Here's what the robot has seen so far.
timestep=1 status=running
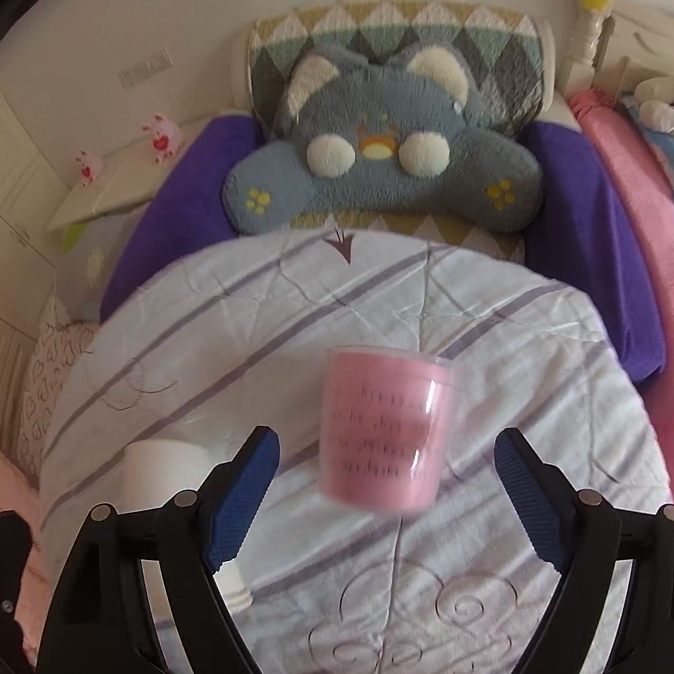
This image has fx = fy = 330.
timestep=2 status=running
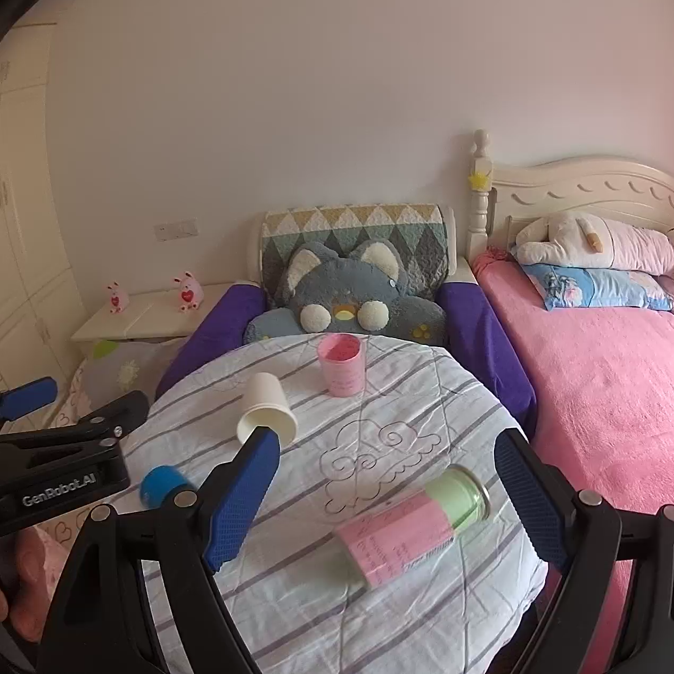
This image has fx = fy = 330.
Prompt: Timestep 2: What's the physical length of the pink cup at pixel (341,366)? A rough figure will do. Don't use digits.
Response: Ninety-one millimetres

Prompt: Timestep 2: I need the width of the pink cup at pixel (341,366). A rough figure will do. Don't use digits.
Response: Sixty-one millimetres

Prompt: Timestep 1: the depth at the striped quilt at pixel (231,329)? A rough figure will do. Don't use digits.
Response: Two hundred eleven millimetres

